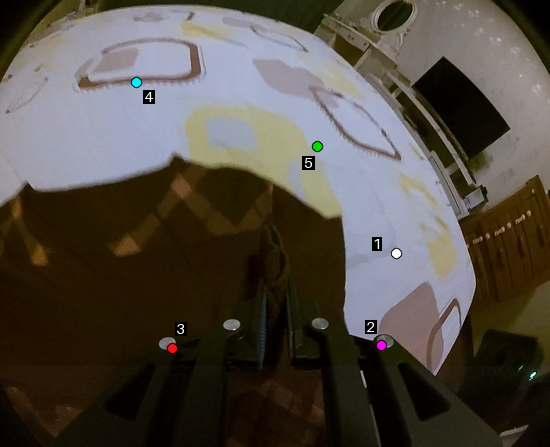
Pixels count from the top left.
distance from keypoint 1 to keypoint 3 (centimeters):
30.7
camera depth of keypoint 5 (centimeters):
29.8
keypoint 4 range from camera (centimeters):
20.6
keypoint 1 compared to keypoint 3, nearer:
keypoint 3
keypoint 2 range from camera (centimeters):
6.2
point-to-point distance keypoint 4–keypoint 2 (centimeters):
39.5
